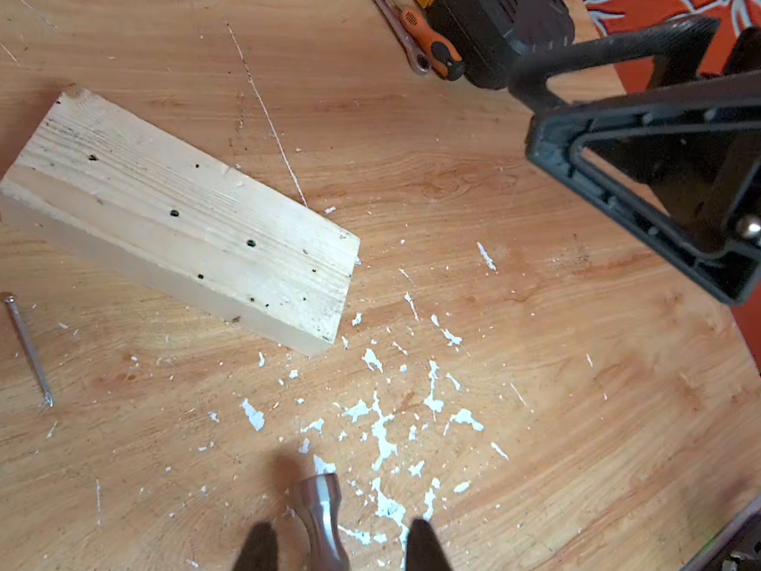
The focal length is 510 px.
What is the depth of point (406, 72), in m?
0.510
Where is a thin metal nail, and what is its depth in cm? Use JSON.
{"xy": [7, 297], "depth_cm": 28.2}
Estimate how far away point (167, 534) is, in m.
0.278
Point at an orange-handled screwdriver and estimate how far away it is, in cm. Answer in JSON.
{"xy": [435, 44], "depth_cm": 51.4}
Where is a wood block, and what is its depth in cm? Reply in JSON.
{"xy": [107, 186], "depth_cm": 28.9}
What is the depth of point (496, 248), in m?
0.482
